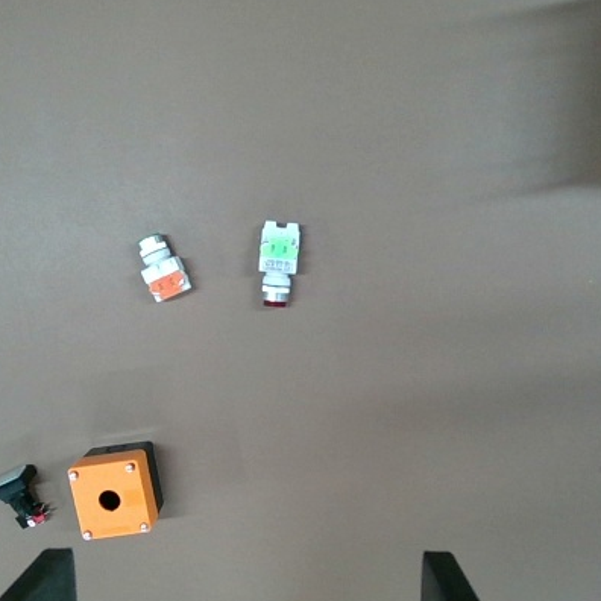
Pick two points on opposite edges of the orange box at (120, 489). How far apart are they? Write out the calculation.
Physical size ≈ 8.5 cm
Edges: (73, 497), (158, 484)
Size in pixels = sqrt((158 - 73)^2 + (497 - 484)^2) = 86 px
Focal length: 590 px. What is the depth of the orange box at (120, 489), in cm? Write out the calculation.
Depth = focal length * physical size / size in pixels = 590 * 8.5 / 86 = 58.3 cm
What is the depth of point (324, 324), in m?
0.617
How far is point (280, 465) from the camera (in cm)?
64.4
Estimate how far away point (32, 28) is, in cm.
56.7
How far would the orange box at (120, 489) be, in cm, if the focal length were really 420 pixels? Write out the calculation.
Depth = focal length * physical size / size in pixels = 420 * 8.5 / 86 = 41.5 cm
